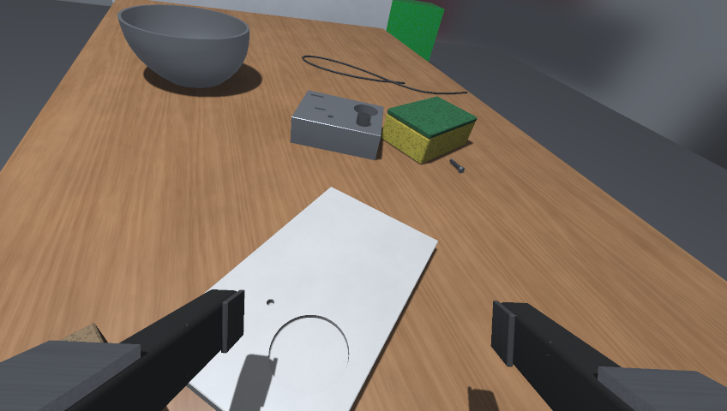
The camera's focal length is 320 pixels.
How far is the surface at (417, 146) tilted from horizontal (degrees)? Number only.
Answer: 90
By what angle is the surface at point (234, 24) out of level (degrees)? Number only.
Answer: 86
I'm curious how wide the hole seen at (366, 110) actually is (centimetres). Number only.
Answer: 3
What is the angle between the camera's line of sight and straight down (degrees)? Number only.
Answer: 50
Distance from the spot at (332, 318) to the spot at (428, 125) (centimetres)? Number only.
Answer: 25
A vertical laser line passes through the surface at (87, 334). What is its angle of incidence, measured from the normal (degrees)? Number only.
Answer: 0
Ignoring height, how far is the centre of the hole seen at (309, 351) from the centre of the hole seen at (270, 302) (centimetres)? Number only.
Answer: 4
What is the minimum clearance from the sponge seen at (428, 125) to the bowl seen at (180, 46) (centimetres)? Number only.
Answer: 20
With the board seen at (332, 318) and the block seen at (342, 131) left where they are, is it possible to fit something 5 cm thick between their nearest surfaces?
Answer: Yes.
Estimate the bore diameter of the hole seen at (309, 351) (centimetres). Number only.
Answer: 5
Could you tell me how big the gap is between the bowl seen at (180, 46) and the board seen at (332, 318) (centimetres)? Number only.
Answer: 23
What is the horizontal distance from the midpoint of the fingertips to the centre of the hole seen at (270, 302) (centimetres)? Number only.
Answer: 6
